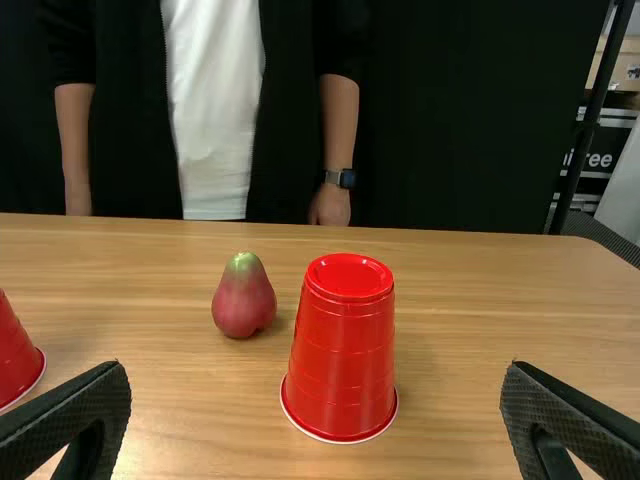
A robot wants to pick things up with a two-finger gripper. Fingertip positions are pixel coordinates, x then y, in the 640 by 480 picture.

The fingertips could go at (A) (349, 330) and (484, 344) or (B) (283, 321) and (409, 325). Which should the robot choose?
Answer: B

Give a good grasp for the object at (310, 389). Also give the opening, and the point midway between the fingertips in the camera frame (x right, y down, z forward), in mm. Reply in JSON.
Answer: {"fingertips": [[283, 310], [409, 324]], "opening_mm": 89, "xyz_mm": [23, 54, 274]}

